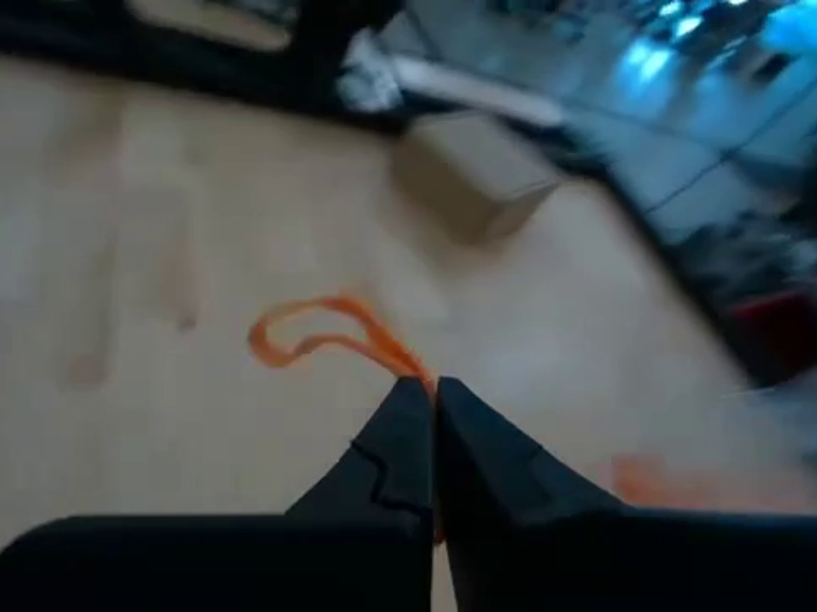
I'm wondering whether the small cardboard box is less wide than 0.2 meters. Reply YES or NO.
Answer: YES
